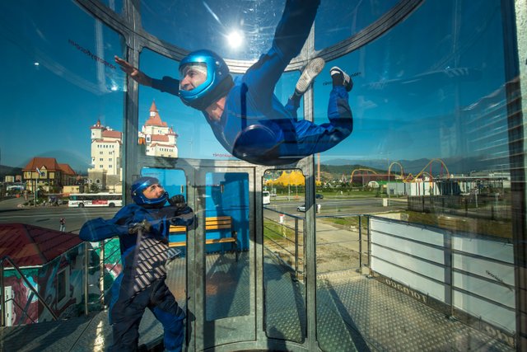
The z-distance from the camera to the blue helmet at (212, 81) is 1.1 m.
The range offset of the spot at (272, 251) beyond the white sneaker at (309, 74) is 0.5 m.
For the spot at (230, 196) versus the spot at (355, 168), closer to the camera is the spot at (355, 168).
The Euclidean distance from the white sneaker at (309, 74) to the blue helmet at (212, 81) measures 0.6 m.
